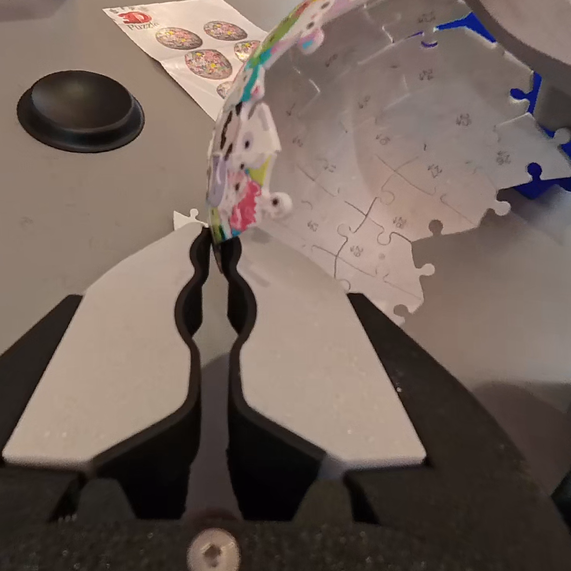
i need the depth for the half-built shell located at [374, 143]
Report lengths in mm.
161 mm
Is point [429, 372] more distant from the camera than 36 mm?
Yes
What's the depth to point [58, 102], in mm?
279 mm
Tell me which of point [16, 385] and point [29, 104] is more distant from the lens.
Point [29, 104]
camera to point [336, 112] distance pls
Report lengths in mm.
146 mm
